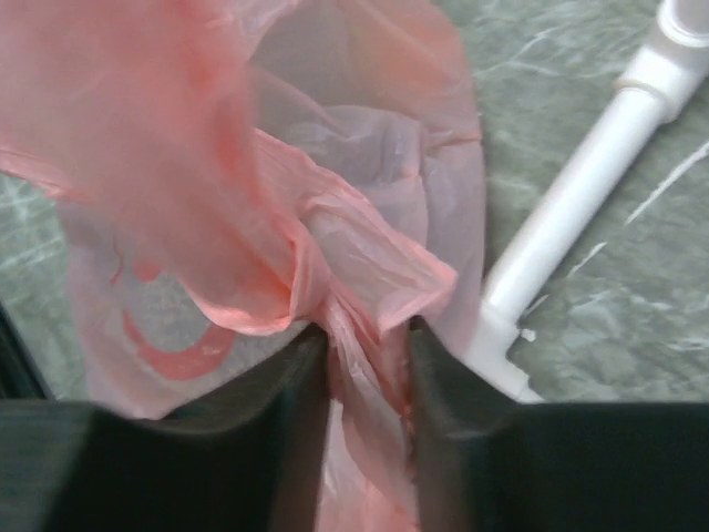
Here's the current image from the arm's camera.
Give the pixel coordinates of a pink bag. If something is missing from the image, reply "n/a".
(244, 221)
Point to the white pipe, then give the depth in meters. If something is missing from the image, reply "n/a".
(574, 211), 0.22 m
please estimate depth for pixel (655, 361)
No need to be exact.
~0.22 m
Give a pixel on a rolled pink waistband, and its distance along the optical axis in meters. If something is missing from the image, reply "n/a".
n/a
